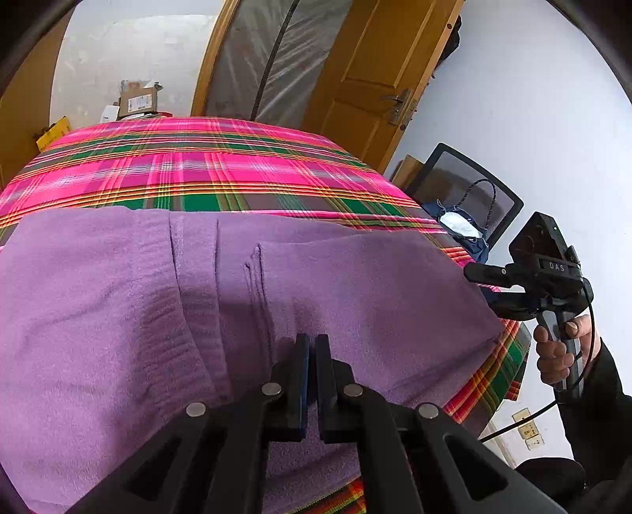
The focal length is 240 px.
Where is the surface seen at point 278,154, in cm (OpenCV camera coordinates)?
(-5.9, -20.4, 36.9)

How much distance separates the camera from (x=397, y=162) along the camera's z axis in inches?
44.71

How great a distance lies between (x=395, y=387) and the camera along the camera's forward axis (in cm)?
12.2

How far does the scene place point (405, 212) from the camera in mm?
365

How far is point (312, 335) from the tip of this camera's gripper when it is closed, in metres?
0.003

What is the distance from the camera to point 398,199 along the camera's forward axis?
0.399 metres

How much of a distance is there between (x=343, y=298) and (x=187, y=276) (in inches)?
3.72

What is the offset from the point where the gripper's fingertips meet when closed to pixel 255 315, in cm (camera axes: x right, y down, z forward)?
(-3.2, -1.2, 0.0)

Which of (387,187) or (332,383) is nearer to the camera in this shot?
(332,383)

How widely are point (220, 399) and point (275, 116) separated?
6.180 feet

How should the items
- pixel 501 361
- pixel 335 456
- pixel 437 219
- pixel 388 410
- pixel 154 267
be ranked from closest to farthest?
pixel 388 410 < pixel 335 456 < pixel 154 267 < pixel 501 361 < pixel 437 219

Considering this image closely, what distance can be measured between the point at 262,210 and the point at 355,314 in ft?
0.456

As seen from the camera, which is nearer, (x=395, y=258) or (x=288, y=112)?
(x=395, y=258)

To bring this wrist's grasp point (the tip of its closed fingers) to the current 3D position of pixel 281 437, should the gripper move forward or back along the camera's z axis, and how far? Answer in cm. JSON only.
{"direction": "back", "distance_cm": 7.1}

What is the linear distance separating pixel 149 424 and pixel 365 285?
0.498 ft

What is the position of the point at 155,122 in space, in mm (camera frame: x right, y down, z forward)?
(-355, -343, 373)

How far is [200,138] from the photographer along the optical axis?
1.108 ft

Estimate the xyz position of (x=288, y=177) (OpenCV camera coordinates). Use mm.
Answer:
(-33, -130, 304)

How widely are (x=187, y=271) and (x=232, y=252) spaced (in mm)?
36

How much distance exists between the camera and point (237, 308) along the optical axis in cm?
12.8

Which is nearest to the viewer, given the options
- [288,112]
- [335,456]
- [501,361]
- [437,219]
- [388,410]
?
[388,410]

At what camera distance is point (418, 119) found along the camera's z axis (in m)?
0.972

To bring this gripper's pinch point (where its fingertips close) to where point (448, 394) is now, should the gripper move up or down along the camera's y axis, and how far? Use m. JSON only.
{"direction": "down", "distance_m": 0.047}

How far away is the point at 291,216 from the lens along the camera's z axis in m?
0.233

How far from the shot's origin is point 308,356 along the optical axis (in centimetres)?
10.0

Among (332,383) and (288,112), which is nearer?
(332,383)

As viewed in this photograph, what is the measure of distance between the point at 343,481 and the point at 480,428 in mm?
117
